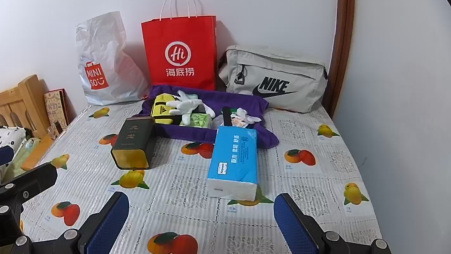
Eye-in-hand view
Question: To get the blue tissue pack over to the purple towel located at (216,100), would it have to move closer to the camera or farther from the camera?
Answer: farther

Question: From what you can see on screen, is the purple towel located at (216,100) up or down from the blue tissue pack?
Answer: up

Question: Is the gripper opening of 3.8 cm wide enough to fit around the blue tissue pack?
Answer: no

